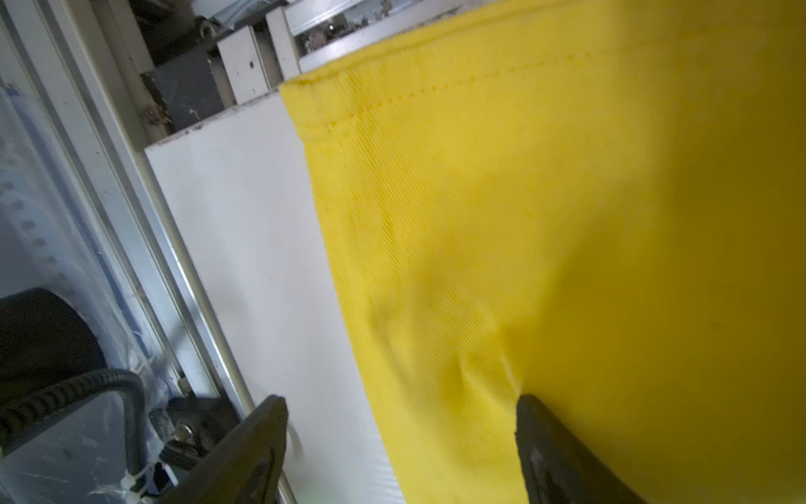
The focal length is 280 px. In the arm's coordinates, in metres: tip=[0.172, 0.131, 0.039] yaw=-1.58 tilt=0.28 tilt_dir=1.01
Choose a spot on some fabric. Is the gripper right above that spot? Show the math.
Fabric: pixel (555, 156)
Spot straight below the gripper: (410, 377)
Gap right in the picture ≈ 0.041 m
Gap up in the picture ≈ 0.076 m
Picture right, in the arm's axes = (cos(yaw), sin(yaw)) = (cos(-1.58), sin(-1.58)) = (-0.009, -1.000)
Picture up, in the arm's axes = (-sin(yaw), cos(yaw)) = (1.000, -0.009)
Move = gap right · picture right + gap up · picture up = 0.041 · (-0.009, -1.000) + 0.076 · (1.000, -0.009) = (0.076, -0.042) m
Goal = tip + move = (0.172, 0.131) + (0.076, -0.042) = (0.248, 0.089) m
Distance to move = √(0.076² + (-0.042)²) = 0.087 m
Lined up (within 0.02 m)? 0.087 ≥ 0.02, so no
